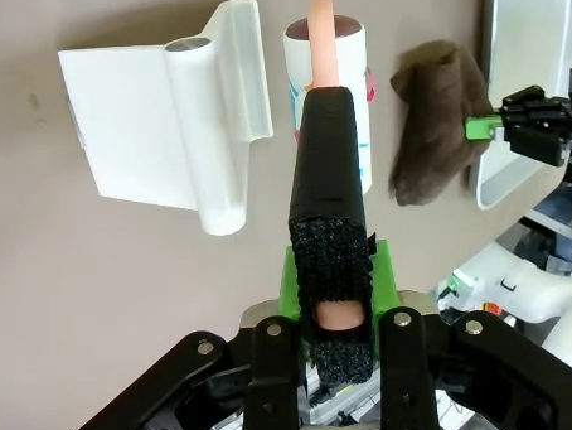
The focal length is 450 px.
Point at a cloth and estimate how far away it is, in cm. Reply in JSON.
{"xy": [440, 83], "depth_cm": 42.2}
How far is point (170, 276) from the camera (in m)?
0.349
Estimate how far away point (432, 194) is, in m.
0.479
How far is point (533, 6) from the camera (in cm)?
56.7
